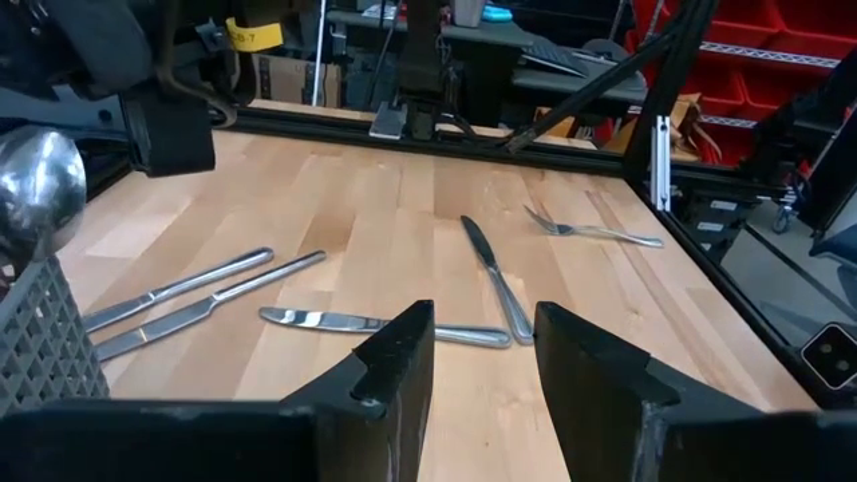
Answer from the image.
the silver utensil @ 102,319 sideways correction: 27.2 cm left
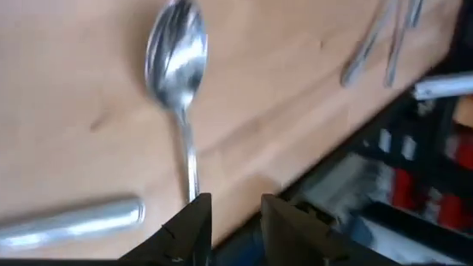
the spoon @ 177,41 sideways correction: 2.2 cm left
